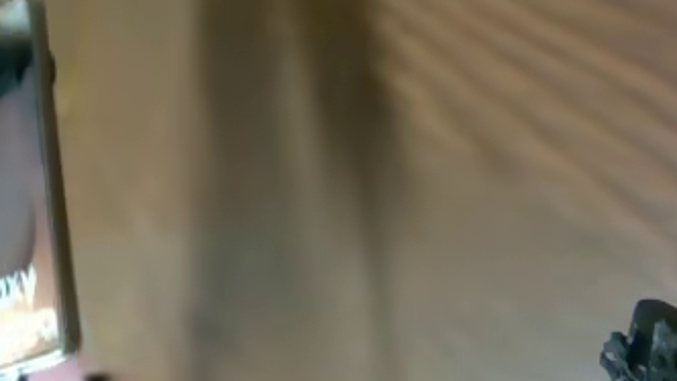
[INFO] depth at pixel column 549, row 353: 23 centimeters
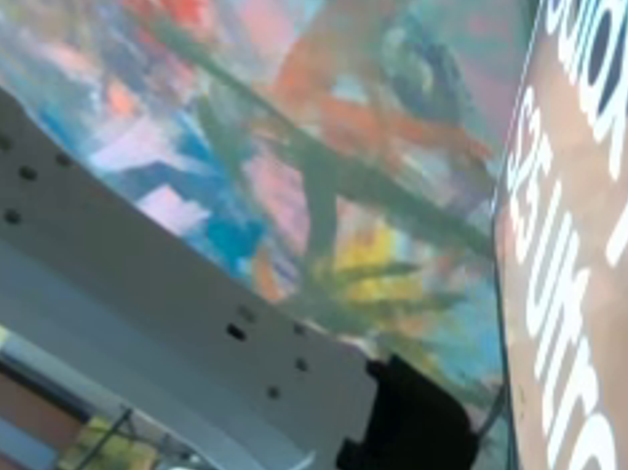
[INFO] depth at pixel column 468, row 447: 38 centimeters
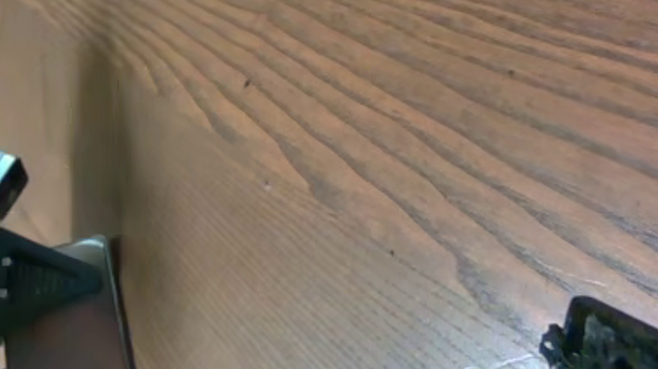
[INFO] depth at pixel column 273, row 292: 27 centimeters
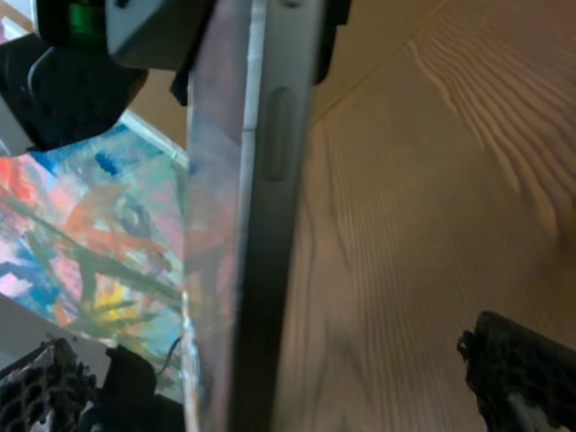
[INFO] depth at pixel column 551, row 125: 36 centimeters
